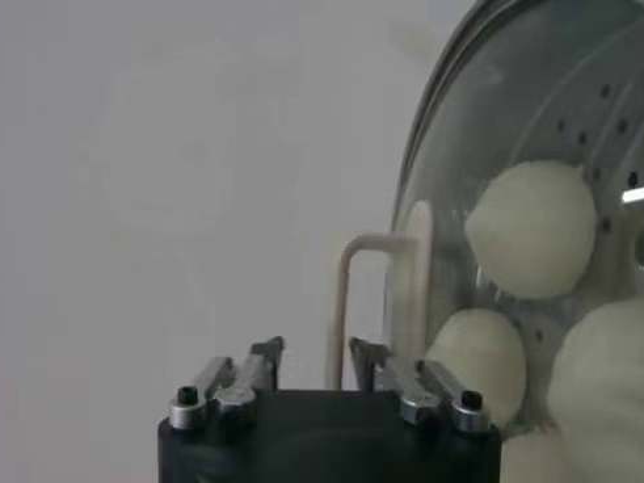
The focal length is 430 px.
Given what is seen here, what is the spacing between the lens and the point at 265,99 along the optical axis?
55.4 centimetres

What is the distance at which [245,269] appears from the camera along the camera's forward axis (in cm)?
53.9

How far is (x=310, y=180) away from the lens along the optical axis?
1.790ft

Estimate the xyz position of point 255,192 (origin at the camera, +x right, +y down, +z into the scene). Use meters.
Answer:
(-0.086, -0.062, 0.547)

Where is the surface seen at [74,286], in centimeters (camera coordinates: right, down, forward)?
(-31.4, 5.7, 52.8)

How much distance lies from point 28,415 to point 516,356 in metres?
0.552

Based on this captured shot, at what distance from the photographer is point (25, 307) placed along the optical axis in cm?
52.1

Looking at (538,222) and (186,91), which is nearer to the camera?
(538,222)

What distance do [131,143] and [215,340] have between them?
276 mm

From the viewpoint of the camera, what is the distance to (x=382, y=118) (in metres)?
0.555

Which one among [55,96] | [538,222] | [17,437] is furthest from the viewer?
[55,96]

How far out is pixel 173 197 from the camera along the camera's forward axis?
54.8 centimetres

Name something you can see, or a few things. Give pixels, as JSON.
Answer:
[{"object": "handle", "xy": [339, 302]}, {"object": "cover", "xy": [430, 171]}]

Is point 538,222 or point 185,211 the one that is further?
point 185,211

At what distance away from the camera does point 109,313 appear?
1.726 feet

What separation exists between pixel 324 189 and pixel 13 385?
0.455 metres

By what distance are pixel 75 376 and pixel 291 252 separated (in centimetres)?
30.7

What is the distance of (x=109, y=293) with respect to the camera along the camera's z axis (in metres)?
0.529
